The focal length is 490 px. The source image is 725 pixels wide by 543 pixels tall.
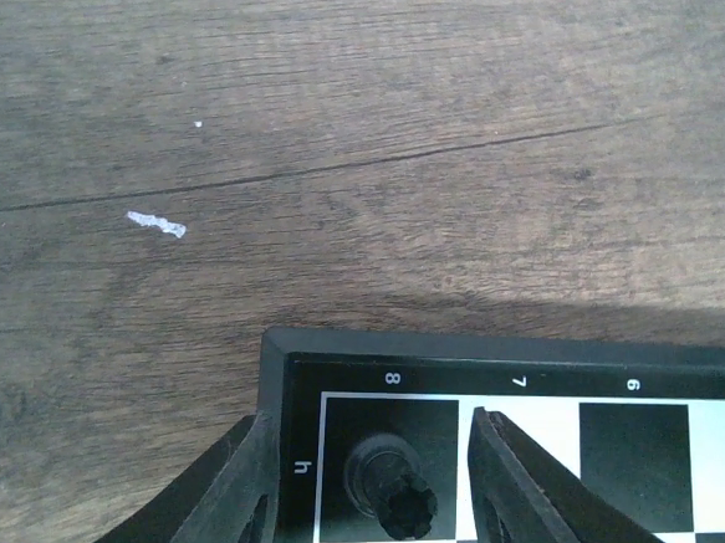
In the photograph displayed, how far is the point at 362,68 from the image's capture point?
0.140 m

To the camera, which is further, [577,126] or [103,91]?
[577,126]

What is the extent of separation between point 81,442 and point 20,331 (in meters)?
0.031

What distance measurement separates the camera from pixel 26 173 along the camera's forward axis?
0.404 feet

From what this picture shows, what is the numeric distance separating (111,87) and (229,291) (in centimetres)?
6.3

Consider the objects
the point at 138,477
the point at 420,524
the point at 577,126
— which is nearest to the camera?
the point at 420,524

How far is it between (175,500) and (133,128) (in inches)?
3.99

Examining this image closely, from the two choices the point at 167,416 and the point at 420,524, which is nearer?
the point at 420,524

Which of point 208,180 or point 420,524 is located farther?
point 208,180

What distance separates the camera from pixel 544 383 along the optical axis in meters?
0.120

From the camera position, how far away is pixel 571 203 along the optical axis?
14.5 centimetres

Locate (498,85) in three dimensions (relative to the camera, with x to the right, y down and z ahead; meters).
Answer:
(0.041, -0.057, 0.146)

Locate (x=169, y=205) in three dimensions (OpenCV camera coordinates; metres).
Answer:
(-0.050, -0.017, 0.128)

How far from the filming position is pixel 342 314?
13.1cm

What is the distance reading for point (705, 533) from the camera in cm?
12.1

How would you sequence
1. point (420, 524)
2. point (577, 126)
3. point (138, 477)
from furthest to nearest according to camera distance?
point (577, 126), point (138, 477), point (420, 524)

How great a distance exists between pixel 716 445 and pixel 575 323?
1.81 inches

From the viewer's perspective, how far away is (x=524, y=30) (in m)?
0.150

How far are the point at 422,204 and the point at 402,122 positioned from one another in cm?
2.5

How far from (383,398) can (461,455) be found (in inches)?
0.91

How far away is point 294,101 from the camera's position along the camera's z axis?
0.136 metres

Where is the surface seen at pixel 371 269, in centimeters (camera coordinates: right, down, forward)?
(0.2, -0.1, 13.4)

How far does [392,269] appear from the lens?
13.4 centimetres
